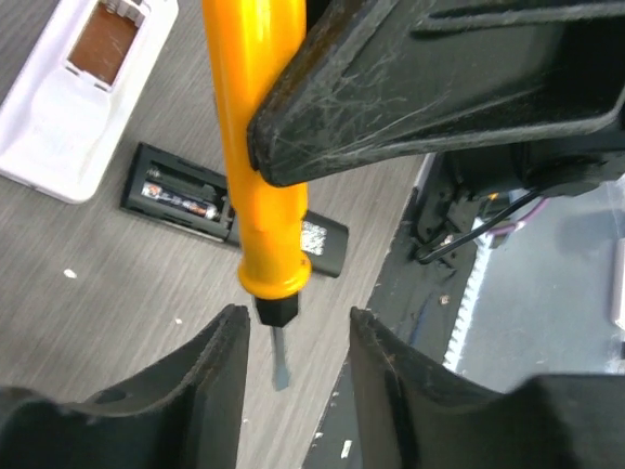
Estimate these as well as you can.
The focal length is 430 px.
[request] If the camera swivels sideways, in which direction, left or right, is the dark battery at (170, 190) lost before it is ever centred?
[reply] right
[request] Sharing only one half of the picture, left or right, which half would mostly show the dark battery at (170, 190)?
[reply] left
